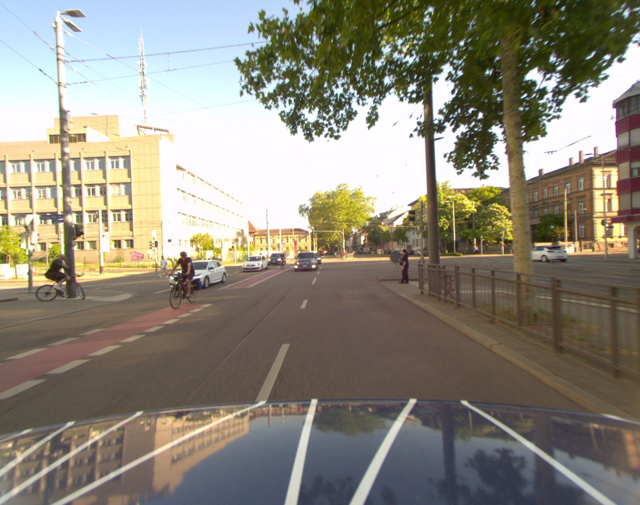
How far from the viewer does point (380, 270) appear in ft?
86.7

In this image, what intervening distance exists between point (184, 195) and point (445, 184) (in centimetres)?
6177

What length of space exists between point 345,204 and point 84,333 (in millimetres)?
62796

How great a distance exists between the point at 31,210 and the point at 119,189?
16.0 meters

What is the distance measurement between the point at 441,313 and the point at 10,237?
59959mm

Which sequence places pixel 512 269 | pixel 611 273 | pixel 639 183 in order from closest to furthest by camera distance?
pixel 512 269, pixel 611 273, pixel 639 183

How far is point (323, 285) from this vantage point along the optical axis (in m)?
15.8

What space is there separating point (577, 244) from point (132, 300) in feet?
211

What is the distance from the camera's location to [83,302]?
38.9 feet

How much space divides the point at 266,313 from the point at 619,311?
9634 mm

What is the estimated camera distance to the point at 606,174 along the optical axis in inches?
2027

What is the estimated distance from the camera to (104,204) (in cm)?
4982

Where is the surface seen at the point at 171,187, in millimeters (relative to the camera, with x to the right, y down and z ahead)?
(-27358, -11899, 52745)

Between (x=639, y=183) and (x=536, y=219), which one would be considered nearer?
(x=639, y=183)

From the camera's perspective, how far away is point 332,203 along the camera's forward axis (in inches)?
2779

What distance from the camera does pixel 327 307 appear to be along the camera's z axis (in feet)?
31.7

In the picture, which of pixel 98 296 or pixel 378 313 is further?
pixel 98 296

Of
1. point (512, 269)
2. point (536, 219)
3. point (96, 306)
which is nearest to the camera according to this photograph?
point (512, 269)

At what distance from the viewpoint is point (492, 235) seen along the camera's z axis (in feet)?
172

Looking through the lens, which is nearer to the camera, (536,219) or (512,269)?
(512,269)

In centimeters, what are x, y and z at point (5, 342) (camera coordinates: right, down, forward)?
(-706, 202, 636)

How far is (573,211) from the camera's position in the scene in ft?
182

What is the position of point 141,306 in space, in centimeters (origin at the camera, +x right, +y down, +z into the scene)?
(-657, 200, 1051)
